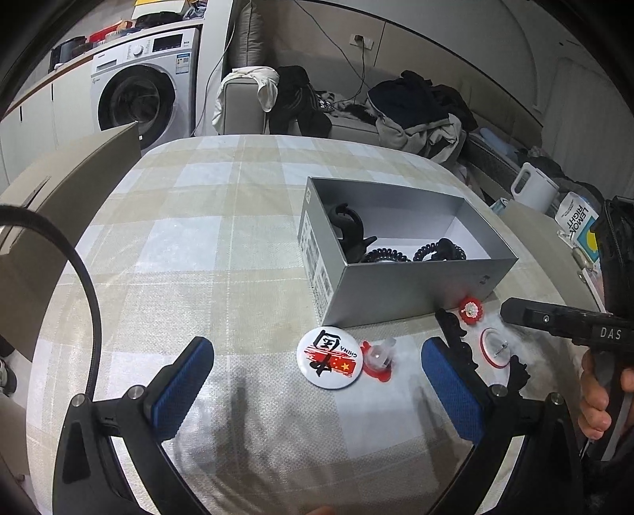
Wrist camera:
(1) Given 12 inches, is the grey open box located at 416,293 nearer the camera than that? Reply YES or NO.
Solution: YES
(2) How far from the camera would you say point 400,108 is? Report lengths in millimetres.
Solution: ~1032 millimetres
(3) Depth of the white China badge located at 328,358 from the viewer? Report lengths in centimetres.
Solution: ~14 centimetres
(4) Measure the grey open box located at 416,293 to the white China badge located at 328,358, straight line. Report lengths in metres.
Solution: ~0.07 metres
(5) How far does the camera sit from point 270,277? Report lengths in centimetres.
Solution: ~19 centimetres
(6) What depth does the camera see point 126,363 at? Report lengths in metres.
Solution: ~0.12 metres
